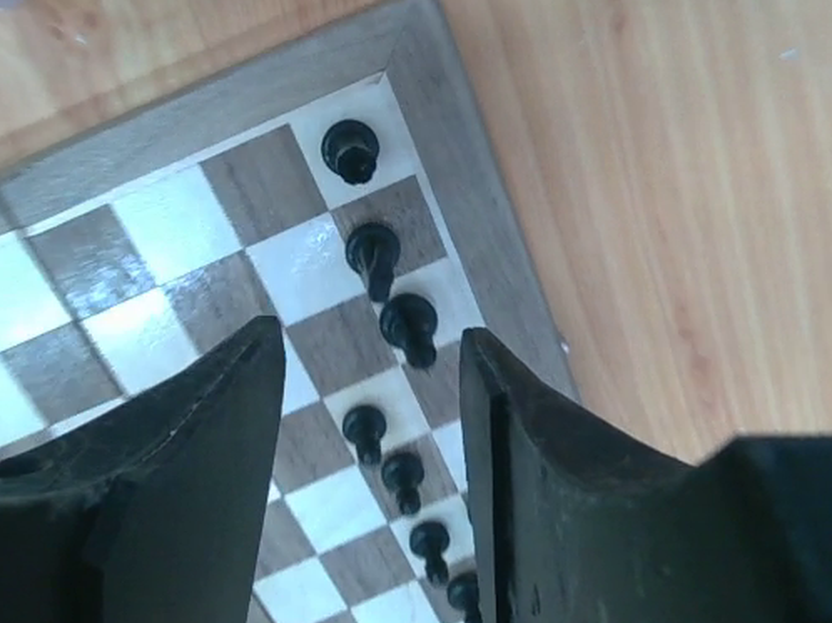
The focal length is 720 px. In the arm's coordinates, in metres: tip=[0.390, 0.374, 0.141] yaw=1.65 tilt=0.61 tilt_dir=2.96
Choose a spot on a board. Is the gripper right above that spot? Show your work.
Board: pixel (37, 294)
Where the gripper would land: (334, 229)
Offset right in the picture ≈ -0.094 m
Offset up in the picture ≈ -0.018 m
Picture right, in the arm's axes = (cos(yaw), sin(yaw)) = (cos(1.65), sin(1.65)) = (-0.079, 0.997)
Picture up, in the arm's axes = (-sin(yaw), cos(yaw)) = (-0.997, -0.079)
Move = offset right × picture right + offset up × picture up = -0.094 × (-0.079, 0.997) + (-0.018) × (-0.997, -0.079) = (0.025, -0.092) m
New position = tip + move = (0.390, 0.374) + (0.025, -0.092) = (0.415, 0.282) m
Distance to move = √(0.025² + (-0.092)²) = 0.095 m
Lined up (within 0.02 m)? 0.095 ≥ 0.02, so no
